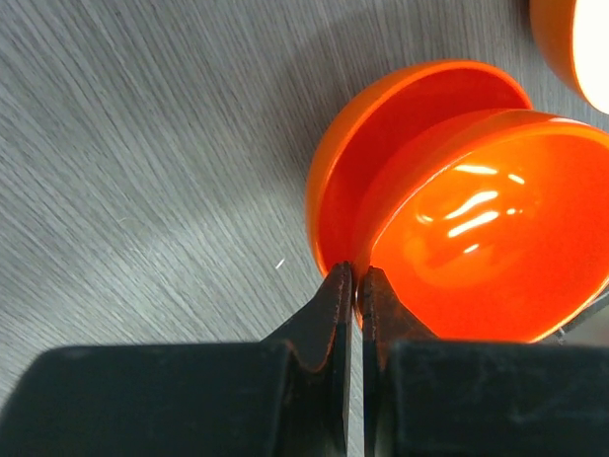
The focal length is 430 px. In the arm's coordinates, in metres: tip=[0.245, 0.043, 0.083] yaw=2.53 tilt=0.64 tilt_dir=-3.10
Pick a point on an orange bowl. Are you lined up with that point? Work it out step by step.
Orange bowl: at (507, 231)
Going straight down, the gripper lands at: (331, 250)
Gap right in the picture ≈ 0.079 m
Gap up in the picture ≈ -0.007 m (as if seen from straight overhead; perspective puts the point's pixel above the landing spot)
Picture right, in the arm's axes = (cos(yaw), sin(yaw)) = (cos(2.53), sin(2.53)) = (-0.819, 0.574)
Picture up, in the arm's axes = (-sin(yaw), cos(yaw)) = (-0.574, -0.819)
Move = gap right × picture right + gap up × picture up = 0.079 × (-0.819, 0.574) + (-0.007) × (-0.574, -0.819) = (-0.061, 0.051) m
Goal = tip + move = (0.245, 0.043) + (-0.061, 0.051) = (0.184, 0.094) m
Length of the move = √((-0.061)² + 0.051²) = 0.080 m
Lined up (within 0.02 m)? 0.080 ≥ 0.02, so no
